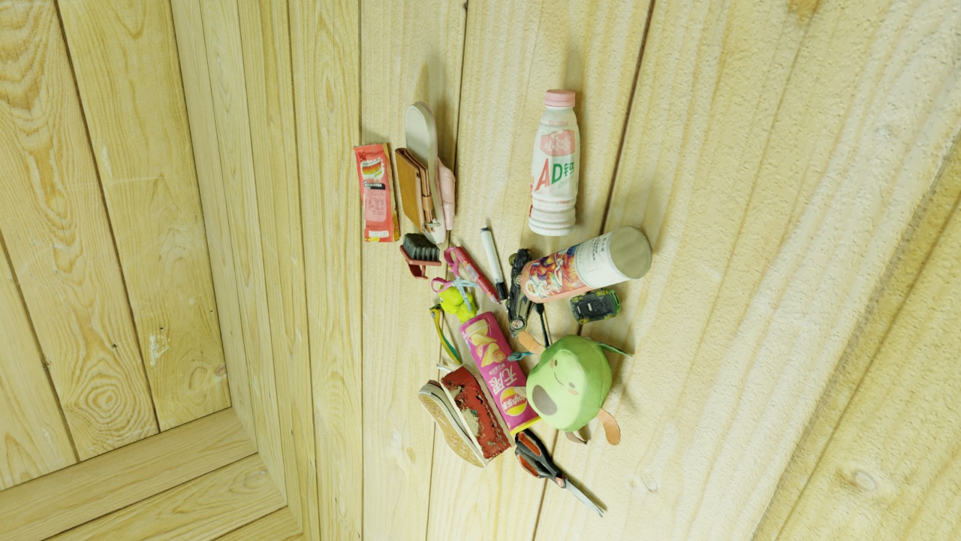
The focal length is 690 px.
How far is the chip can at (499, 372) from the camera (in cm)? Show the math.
Edge pixels: (474, 316), (529, 427)
Real size parallel to the image plane ~ 22.0 cm
Apparent size = sqrt((529 - 474)**2 + (427 - 316)**2) = 124 px
Distance from the camera = focal length * real size / apparent size = 690 * 22.0 / 124 = 122.4 cm
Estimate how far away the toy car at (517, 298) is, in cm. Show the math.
Edge pixels: (519, 248), (519, 332)
Real size parallel to the image plane ~ 13.6 cm
Apparent size = 332 - 248 = 84 px
Distance from the camera = focal length * real size / apparent size = 690 * 13.6 / 84 = 111.7 cm
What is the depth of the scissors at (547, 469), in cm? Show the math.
Edge pixels: (523, 429), (601, 516)
Real size parallel to the image plane ~ 20.5 cm
Apparent size = sqrt((601 - 523)**2 + (516 - 429)**2) = 117 px
Distance from the camera = focal length * real size / apparent size = 690 * 20.5 / 117 = 120.9 cm
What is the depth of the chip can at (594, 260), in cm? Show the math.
Edge pixels: (520, 282), (651, 246)
Real size parallel to the image plane ~ 19.2 cm
Apparent size = sqrt((651 - 520)**2 + (282 - 246)**2) = 136 px
Distance from the camera = focal length * real size / apparent size = 690 * 19.2 / 136 = 97.4 cm
